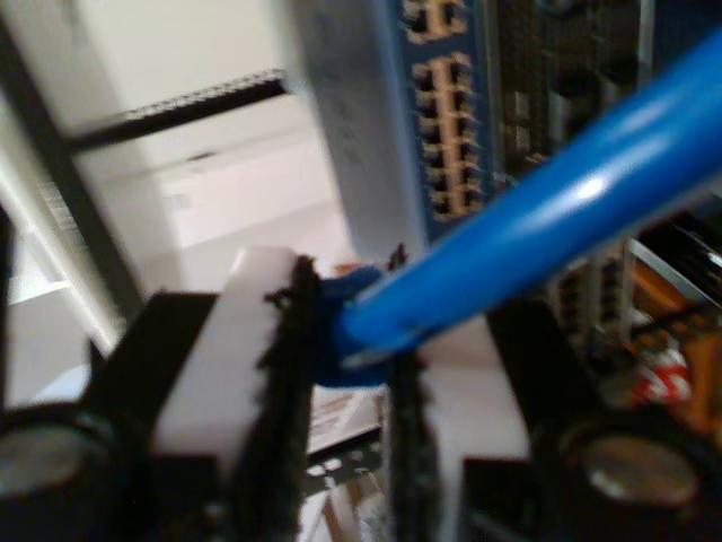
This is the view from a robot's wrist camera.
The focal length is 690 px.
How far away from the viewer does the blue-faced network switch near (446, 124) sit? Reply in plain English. The photo places the blue-faced network switch near (446, 124) at a depth of 373 millimetres.
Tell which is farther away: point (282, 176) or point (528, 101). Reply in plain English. Depth comparison of point (282, 176) and point (528, 101): the farther is point (282, 176).
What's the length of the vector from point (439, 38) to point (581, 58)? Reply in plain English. The actual distance between point (439, 38) and point (581, 58) is close to 72 millimetres.
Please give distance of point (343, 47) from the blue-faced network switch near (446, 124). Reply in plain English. The Euclidean distance from point (343, 47) to the blue-faced network switch near (446, 124) measures 114 millimetres.
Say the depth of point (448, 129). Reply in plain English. Point (448, 129) is at a depth of 375 millimetres.
